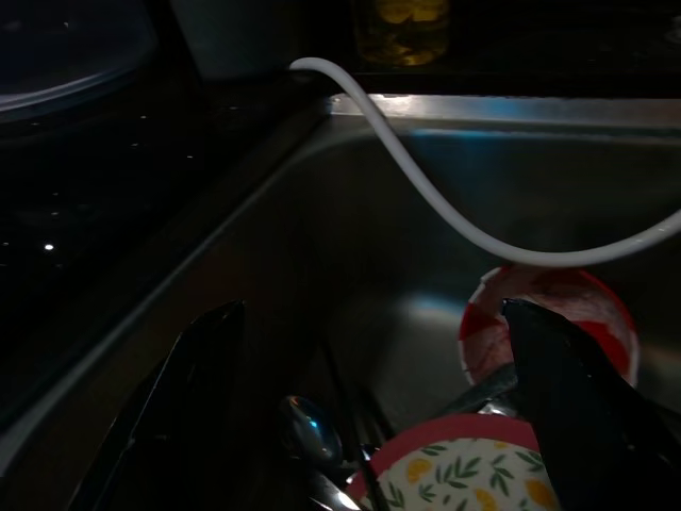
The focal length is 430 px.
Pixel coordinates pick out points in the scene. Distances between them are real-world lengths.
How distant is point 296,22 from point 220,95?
0.087 meters

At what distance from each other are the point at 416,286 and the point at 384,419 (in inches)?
4.69

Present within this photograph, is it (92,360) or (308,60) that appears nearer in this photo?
(92,360)

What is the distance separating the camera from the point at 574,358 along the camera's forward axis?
78 millimetres

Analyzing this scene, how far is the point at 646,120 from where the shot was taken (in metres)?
0.265

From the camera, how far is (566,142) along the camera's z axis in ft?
0.935

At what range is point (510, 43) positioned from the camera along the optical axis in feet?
1.089

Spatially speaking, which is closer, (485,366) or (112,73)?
(485,366)

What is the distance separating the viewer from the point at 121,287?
0.210 m

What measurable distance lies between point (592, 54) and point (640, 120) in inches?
2.47

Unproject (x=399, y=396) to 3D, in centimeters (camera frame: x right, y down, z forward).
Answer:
(5.1, 12.3, 35.9)

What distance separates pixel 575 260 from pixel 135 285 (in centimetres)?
27.8

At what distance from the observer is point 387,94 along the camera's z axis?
13.19 inches

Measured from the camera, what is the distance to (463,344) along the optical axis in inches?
13.48

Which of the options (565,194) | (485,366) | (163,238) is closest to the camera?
(163,238)

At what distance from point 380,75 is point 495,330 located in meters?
0.228

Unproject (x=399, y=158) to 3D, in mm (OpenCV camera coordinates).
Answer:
(44, -68, 314)

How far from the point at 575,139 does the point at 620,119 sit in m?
0.028

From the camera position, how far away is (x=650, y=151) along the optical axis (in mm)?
267

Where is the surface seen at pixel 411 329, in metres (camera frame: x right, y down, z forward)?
(0.067, 0.073, 0.395)

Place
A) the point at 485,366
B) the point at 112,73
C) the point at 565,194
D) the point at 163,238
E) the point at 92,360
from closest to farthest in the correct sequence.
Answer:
1. the point at 92,360
2. the point at 163,238
3. the point at 565,194
4. the point at 485,366
5. the point at 112,73

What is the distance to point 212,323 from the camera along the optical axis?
8.9 centimetres

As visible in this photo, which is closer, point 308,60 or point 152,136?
point 152,136
